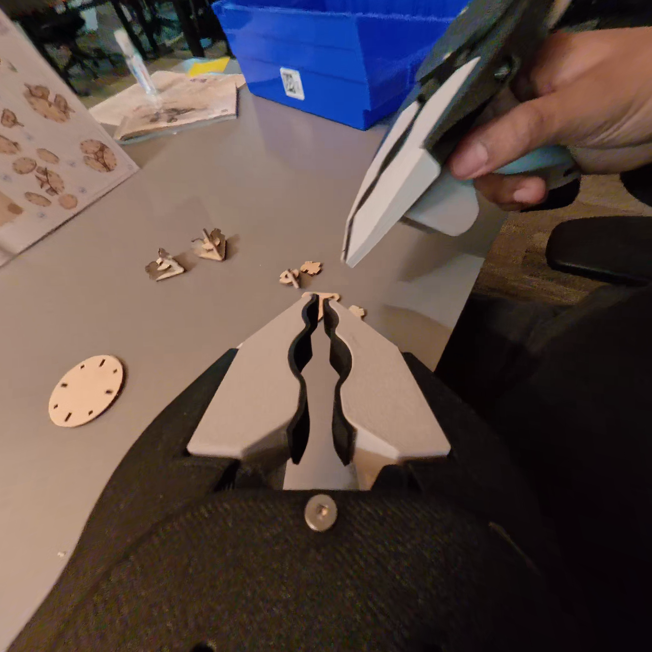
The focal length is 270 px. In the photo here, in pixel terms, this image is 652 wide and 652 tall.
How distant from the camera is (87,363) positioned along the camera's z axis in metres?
0.211

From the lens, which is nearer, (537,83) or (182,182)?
(537,83)

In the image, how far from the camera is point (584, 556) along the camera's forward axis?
10.1cm

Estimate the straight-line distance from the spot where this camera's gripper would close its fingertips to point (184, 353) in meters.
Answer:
0.125

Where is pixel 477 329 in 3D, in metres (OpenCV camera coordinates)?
(0.129, 0.003, 0.233)

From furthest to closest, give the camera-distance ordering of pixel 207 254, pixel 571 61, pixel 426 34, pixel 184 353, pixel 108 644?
pixel 426 34, pixel 207 254, pixel 184 353, pixel 571 61, pixel 108 644

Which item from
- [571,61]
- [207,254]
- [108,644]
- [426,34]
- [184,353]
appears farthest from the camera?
[426,34]

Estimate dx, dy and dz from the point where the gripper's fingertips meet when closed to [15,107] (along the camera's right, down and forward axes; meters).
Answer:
(-0.328, -0.217, 0.136)

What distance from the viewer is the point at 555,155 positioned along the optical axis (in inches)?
5.95

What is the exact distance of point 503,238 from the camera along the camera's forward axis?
1130 millimetres

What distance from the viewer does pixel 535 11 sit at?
0.101m

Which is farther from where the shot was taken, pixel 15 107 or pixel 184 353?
pixel 15 107

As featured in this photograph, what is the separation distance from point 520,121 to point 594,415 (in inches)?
5.34

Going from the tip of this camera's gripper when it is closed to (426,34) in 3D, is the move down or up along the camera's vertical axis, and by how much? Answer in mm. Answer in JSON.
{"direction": "up", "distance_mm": 396}

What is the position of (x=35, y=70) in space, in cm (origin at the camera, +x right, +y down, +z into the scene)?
(-31.3, -27.5, 29.5)

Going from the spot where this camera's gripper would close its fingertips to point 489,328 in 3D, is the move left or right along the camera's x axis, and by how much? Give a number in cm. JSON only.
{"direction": "right", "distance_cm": 14.1}

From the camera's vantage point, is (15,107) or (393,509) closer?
(393,509)

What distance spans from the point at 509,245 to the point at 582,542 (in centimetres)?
126.2

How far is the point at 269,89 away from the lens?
1.375ft

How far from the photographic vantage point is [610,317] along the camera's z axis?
0.537 feet

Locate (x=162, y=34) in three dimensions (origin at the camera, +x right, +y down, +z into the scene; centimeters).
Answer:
(-217.7, -387.8, 363.5)

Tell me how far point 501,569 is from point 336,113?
443mm

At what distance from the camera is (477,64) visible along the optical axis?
112 mm

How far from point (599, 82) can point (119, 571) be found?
22.0 cm

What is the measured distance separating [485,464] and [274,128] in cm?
45.8

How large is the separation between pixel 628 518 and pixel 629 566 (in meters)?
0.015

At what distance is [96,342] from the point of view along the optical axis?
224 millimetres
